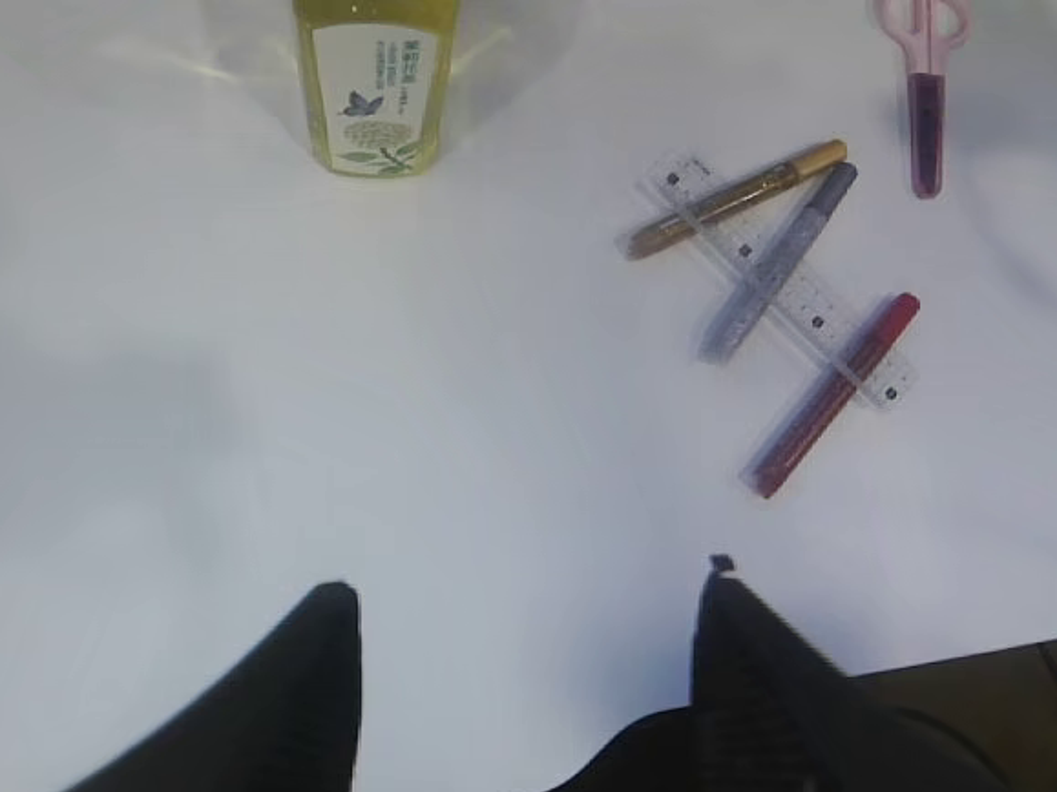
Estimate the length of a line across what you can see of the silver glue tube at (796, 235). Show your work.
Actual span ≈ 13.0 cm
Opposite edges: (707, 361), (848, 163)
Apparent span = √((848 - 707)² + (361 - 163)²) = 243 px
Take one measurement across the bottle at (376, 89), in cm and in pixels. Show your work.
Actual span ≈ 5.5 cm
Opposite edges: (305, 89), (444, 89)
Apparent span = 444 - 305 = 139 px
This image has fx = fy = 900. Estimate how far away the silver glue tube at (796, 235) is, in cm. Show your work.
Depth = focal length · actual span / apparent span = 900 · 13.0 / 243 = 48.1 cm
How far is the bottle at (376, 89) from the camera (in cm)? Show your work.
Depth = focal length · actual span / apparent span = 900 · 5.5 / 139 = 35.6 cm
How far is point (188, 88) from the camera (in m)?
0.425
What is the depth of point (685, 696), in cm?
41.7
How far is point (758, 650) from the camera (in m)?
0.097
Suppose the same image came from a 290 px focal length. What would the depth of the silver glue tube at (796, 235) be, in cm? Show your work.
Depth = focal length · actual span / apparent span = 290 · 13.0 / 243 = 15.5 cm
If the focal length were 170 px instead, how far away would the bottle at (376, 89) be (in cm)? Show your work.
Depth = focal length · actual span / apparent span = 170 · 5.5 / 139 = 6.7 cm
